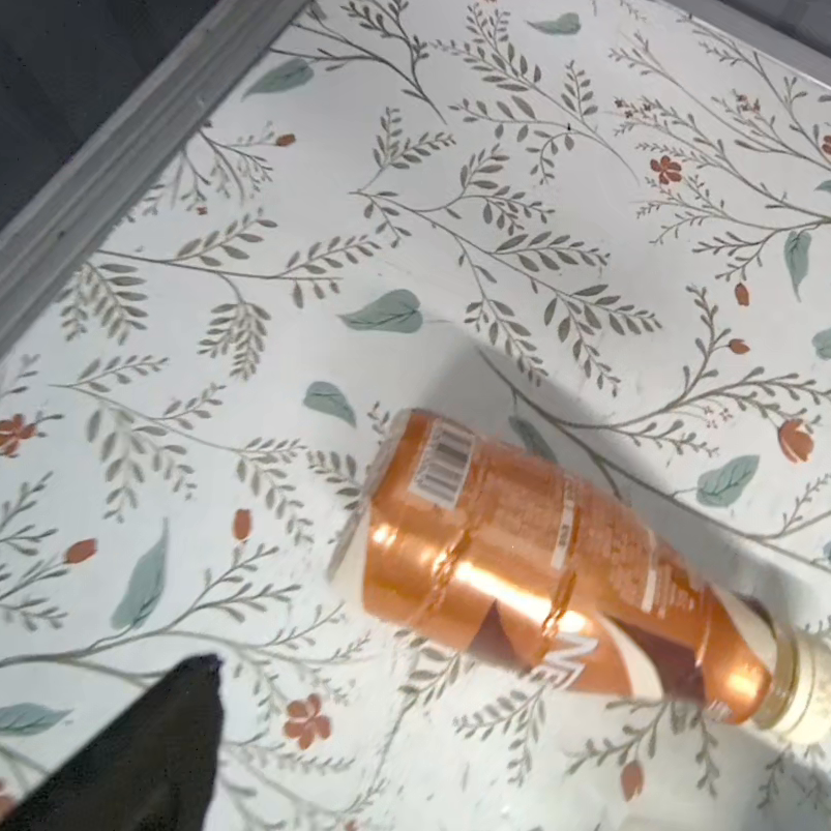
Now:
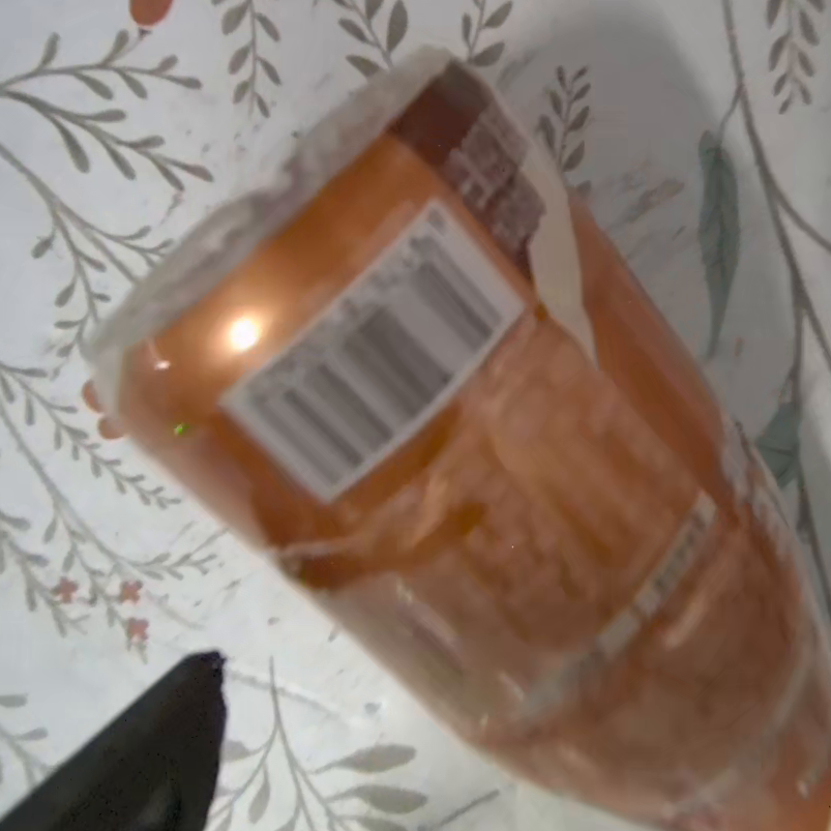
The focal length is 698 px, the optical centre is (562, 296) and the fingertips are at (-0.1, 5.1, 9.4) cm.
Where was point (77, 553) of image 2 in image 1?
[315, 823]
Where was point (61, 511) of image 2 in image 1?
[298, 804]
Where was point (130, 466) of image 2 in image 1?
[322, 756]
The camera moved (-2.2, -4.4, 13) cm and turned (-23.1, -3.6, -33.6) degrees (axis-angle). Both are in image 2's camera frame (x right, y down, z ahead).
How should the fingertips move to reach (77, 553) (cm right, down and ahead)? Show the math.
Same point in image 1: (315, 823)
Lens distortion: small, but non-square pixels can throw off triangulation
Depth by eye ≈ 12.0 cm
Right of the camera ≈ -8.4 cm
Down from the camera ≈ 4.1 cm
Offset = (right, down, depth) - fingertips = (-8.4, 4.1, 12.0) - (-0.1, 5.1, 9.4) = (-8.3, -1.0, 2.6) cm
Between the fingers? no
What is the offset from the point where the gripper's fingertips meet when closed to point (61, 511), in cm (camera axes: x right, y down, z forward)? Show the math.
Same point in image 1: (298, 804)
Lens distortion: small, but non-square pixels can throw off triangulation
Depth by eye ≈ 11.9 cm
Right of the camera ≈ -8.6 cm
Down from the camera ≈ 3.4 cm
Offset = (right, down, depth) - fingertips = (-8.6, 3.4, 11.9) - (-0.1, 5.1, 9.4) = (-8.5, -1.7, 2.5) cm
Between the fingers? no
